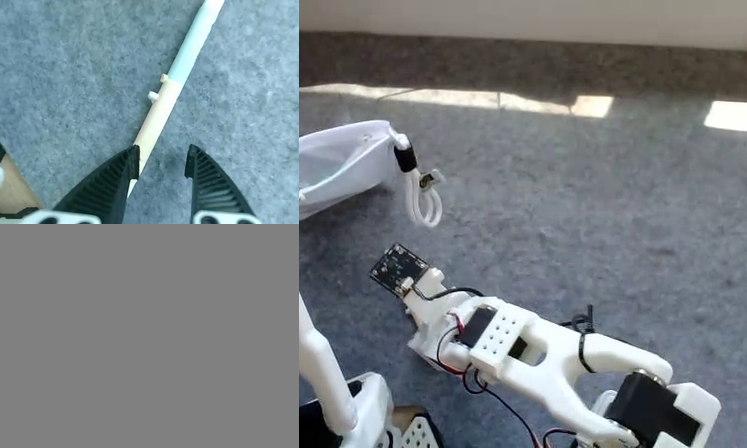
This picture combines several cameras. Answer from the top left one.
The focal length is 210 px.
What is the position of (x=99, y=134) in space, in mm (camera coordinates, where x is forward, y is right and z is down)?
(135, -35, 14)

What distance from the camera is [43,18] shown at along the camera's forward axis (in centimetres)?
13.9

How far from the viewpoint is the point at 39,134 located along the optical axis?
0.136 metres

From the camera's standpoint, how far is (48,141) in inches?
5.34

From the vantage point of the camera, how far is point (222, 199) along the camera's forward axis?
0.084 m

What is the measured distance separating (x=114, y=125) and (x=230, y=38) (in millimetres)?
92

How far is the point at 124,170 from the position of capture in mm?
104

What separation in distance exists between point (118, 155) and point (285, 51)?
120mm

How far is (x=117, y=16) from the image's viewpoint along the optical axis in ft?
0.450

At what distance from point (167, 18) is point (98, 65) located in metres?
0.054

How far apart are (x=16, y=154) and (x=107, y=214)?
0.092m

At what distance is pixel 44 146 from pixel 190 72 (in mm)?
104

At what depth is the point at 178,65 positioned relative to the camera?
0.129 m

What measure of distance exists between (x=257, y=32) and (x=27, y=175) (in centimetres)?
17.2

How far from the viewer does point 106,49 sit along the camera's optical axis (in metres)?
0.137

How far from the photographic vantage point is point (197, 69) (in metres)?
0.134

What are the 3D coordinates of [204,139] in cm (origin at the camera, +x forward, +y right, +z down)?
(13.2, 3.1, 1.7)

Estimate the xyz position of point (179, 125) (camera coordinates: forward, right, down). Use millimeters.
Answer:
(133, 16, 8)
